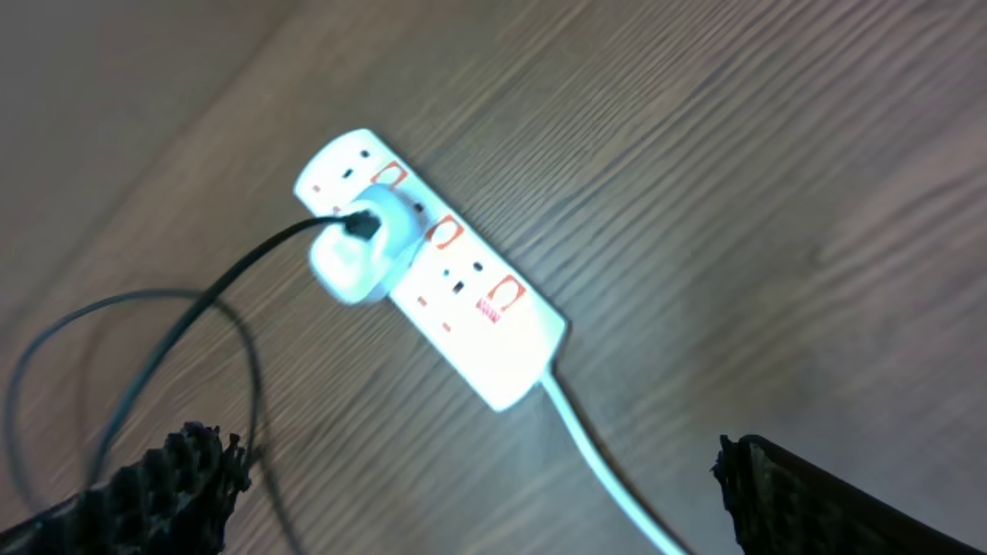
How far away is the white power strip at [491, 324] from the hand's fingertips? 20.6cm
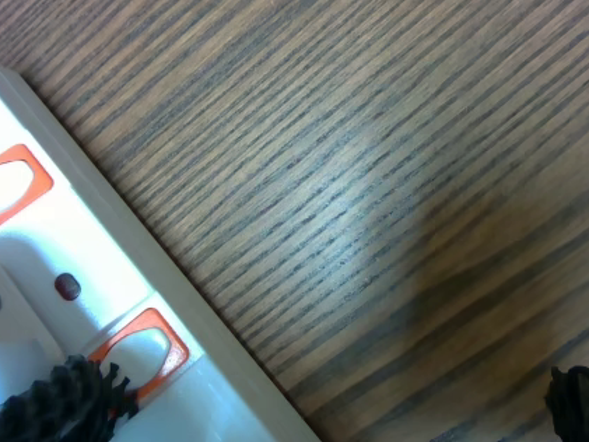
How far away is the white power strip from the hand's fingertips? 9.7cm
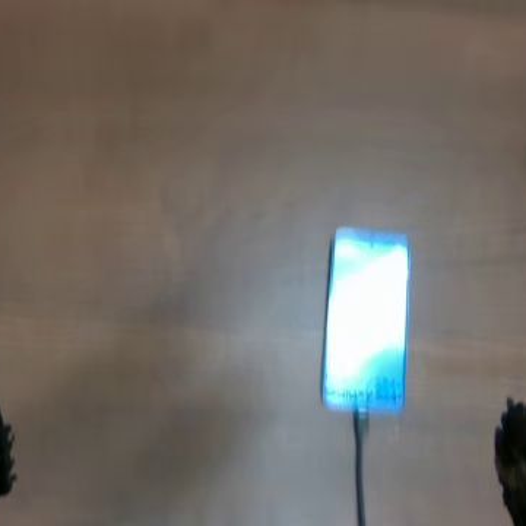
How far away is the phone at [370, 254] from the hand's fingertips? 38.5cm
